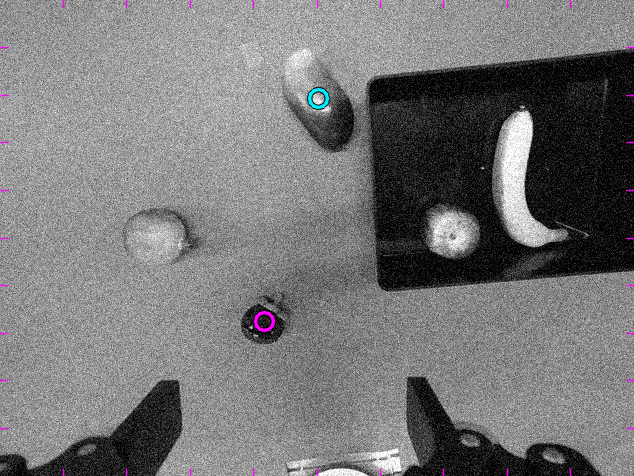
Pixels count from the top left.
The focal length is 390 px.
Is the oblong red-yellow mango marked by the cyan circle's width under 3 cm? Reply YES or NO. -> NO
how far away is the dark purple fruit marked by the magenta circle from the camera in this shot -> 53.2 cm
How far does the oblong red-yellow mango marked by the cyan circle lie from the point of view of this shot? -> 43.8 cm
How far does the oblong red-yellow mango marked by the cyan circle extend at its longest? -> 11.7 cm
